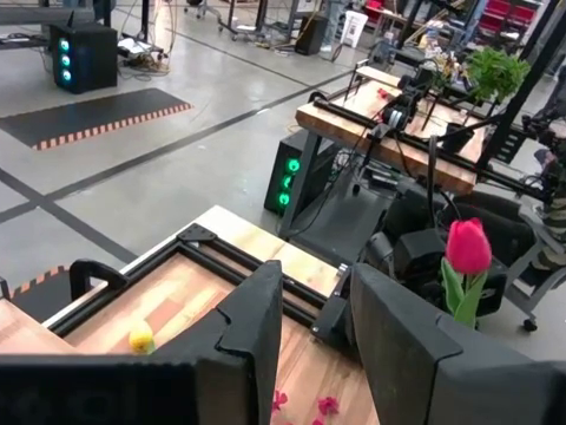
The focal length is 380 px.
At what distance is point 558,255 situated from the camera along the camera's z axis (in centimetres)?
163.6

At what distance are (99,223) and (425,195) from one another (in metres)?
1.947

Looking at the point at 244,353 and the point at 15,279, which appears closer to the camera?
the point at 244,353

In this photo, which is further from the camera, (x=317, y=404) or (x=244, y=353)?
(x=317, y=404)

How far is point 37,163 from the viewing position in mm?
2348

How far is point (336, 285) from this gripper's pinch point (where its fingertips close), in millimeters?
666

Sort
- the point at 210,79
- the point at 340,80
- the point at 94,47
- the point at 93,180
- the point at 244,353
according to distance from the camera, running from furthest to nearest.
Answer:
the point at 340,80 → the point at 210,79 → the point at 94,47 → the point at 93,180 → the point at 244,353

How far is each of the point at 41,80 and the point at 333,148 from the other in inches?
108.13

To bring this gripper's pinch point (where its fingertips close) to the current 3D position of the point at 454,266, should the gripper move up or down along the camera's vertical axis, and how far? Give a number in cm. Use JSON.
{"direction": "down", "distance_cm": 2.6}

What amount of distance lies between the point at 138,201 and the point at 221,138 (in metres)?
1.097

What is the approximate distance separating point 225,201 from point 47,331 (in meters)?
2.051

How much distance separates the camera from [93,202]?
2.167 metres

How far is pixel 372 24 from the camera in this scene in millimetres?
6070

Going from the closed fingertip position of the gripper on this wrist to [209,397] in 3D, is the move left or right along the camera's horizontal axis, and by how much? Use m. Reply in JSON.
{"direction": "left", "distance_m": 0.019}

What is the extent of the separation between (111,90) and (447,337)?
3.900 metres

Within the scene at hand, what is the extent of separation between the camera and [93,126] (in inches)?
113.08

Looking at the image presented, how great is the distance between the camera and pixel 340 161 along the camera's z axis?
97.52 inches

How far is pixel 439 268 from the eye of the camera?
1.400 feet

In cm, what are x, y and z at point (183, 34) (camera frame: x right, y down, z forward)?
(-139.6, -248.3, 534.2)

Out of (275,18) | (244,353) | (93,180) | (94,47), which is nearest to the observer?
(244,353)

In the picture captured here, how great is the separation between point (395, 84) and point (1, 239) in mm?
2118

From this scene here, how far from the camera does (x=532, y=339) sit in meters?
2.000

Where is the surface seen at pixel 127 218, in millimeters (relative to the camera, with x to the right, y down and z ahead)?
(-858, 36, 2113)

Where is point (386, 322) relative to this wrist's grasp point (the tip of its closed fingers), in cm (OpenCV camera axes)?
(1.0, 0.3, -3.2)

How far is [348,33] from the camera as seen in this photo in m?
6.018

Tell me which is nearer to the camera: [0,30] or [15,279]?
[15,279]

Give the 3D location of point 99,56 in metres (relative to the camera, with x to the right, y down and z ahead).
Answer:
(-1.568, -1.335, 3.260)
